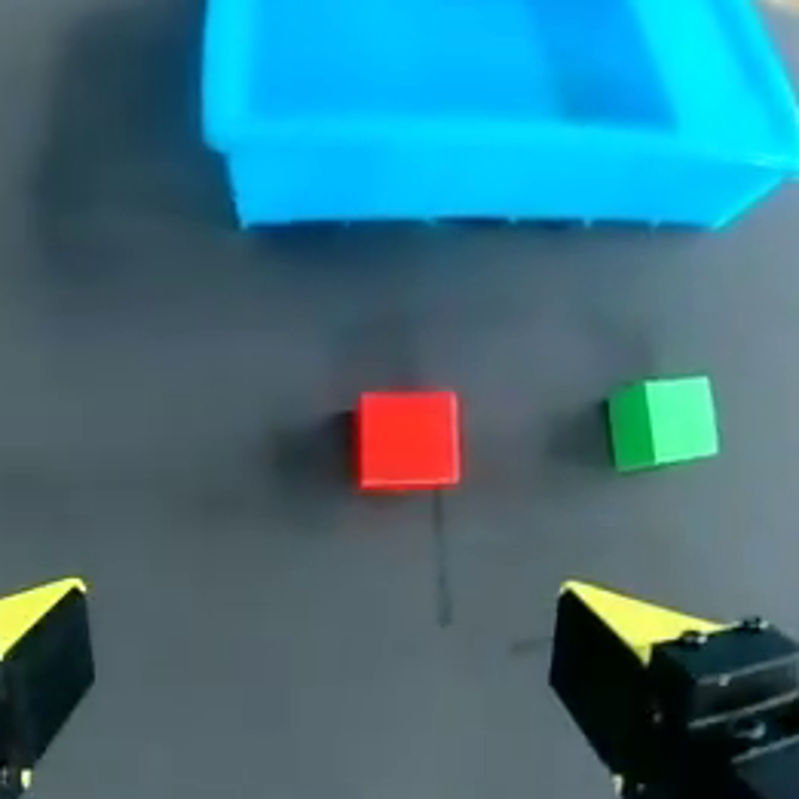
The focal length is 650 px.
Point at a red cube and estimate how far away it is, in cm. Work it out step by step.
Position in the image: (408, 439)
Edge pixels: (353, 442), (460, 442)
Apparent span = 460 - 353 = 107 px
Actual span ≈ 3.4 cm
Depth = focal length × actual span / apparent span = 650 × 3.4 / 107 = 20.7 cm
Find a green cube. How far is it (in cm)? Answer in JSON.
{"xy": [659, 420], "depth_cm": 20.1}
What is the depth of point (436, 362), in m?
0.233
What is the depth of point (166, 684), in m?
0.201
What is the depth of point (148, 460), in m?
0.222
